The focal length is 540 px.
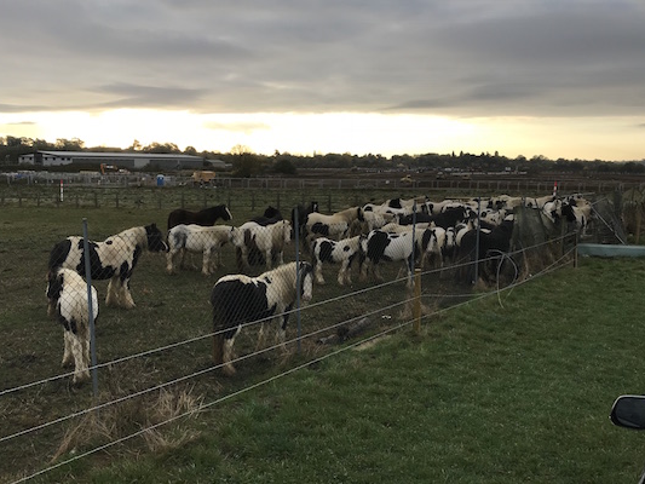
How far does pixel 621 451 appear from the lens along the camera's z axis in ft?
16.9

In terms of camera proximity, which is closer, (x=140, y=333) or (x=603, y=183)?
(x=140, y=333)

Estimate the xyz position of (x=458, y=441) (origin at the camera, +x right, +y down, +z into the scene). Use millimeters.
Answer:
(1347, 1978, 5333)

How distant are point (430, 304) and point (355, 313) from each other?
1.74 m

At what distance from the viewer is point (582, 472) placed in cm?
484

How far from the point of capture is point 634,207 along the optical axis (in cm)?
2209

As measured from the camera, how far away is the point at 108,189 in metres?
49.5

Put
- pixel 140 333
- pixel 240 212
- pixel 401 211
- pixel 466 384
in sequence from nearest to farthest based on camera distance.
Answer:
pixel 466 384 < pixel 140 333 < pixel 401 211 < pixel 240 212

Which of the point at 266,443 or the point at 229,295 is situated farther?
the point at 229,295

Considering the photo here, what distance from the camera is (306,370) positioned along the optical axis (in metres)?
7.12

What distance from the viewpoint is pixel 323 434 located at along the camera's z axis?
17.9 ft

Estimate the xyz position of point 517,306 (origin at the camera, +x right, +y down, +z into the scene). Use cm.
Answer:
(380, 126, 1043)

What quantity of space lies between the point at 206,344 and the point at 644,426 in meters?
7.04

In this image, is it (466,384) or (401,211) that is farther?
(401,211)

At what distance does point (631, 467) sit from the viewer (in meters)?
4.90

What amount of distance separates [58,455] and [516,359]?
5.81m

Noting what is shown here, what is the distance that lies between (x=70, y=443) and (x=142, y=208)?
91.8 feet

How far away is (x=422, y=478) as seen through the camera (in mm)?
4691

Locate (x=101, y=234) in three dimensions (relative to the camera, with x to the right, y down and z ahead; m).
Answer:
(-8.33, -0.30, 20.52)

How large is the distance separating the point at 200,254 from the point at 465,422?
12.9 m

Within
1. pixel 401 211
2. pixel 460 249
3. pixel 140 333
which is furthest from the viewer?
pixel 401 211

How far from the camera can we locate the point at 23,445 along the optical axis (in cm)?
567

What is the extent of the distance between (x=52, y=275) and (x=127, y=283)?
8.11 ft
